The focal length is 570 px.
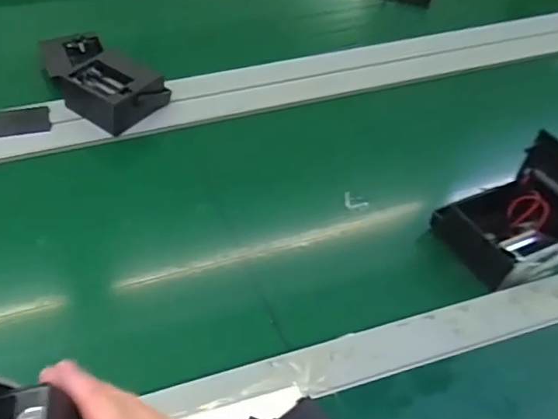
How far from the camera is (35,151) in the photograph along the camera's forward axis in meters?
0.59

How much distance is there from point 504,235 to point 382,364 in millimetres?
218

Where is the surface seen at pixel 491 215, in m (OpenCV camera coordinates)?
(0.204, 0.010, 0.613)

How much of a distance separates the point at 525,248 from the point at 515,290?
4.9cm

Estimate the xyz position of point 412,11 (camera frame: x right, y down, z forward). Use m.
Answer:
(0.193, -0.296, 0.959)

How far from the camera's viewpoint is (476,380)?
1.548 feet

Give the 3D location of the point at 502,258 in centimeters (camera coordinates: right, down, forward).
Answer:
(18.8, 4.6, 53.3)

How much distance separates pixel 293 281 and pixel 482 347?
163 millimetres

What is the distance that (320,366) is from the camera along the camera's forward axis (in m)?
0.45

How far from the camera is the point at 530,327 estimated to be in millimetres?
538

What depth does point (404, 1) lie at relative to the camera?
952 millimetres

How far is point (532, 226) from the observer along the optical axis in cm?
59.2

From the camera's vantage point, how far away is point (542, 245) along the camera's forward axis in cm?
58.0

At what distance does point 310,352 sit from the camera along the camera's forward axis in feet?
1.51

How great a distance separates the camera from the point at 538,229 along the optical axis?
1.924ft

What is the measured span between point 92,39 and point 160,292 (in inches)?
13.76
